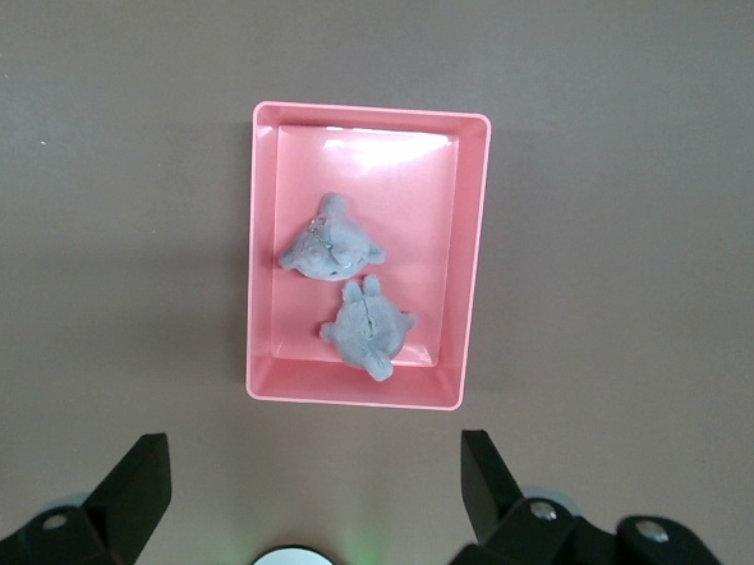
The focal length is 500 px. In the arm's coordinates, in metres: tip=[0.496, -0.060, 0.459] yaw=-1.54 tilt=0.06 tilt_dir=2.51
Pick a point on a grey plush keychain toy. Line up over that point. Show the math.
Grey plush keychain toy: pixel (332, 248)
Spot straight below the gripper: (347, 256)
Gap right in the picture ≈ -0.016 m
Gap up in the picture ≈ 0.009 m
Picture right, in the arm's axes = (cos(yaw), sin(yaw)) = (cos(-1.54), sin(-1.54)) = (0.031, -1.000)
Picture up, in the arm's axes = (-sin(yaw), cos(yaw)) = (1.000, 0.031)
Move = gap right × picture right + gap up × picture up = -0.016 × (0.031, -1.000) + 0.009 × (1.000, 0.031) = (0.009, 0.016) m
Goal = tip + move = (0.496, -0.060) + (0.009, 0.016) = (0.505, -0.044) m
Length of the move = √(0.009² + 0.016²) = 0.018 m
Lined up before the move (within 0.02 m)? 0.018 < 0.02, so yes
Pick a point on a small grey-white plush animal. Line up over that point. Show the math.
Small grey-white plush animal: pixel (368, 331)
Spot straight below the gripper: (347, 256)
Gap right in the picture ≈ 0.023 m
Gap up in the picture ≈ -0.087 m
Picture right, in the arm's axes = (cos(yaw), sin(yaw)) = (cos(-1.54), sin(-1.54)) = (0.031, -1.000)
Picture up, in the arm's axes = (-sin(yaw), cos(yaw)) = (1.000, 0.031)
Move = gap right × picture right + gap up × picture up = 0.023 × (0.031, -1.000) + (-0.087) × (1.000, 0.031) = (-0.086, -0.026) m
Goal = tip + move = (0.496, -0.060) + (-0.086, -0.026) = (0.410, -0.086) m
Length of the move = √((-0.086)² + (-0.026)²) = 0.090 m
Lined up before the move (within 0.02 m)? 0.090 ≥ 0.02, so no
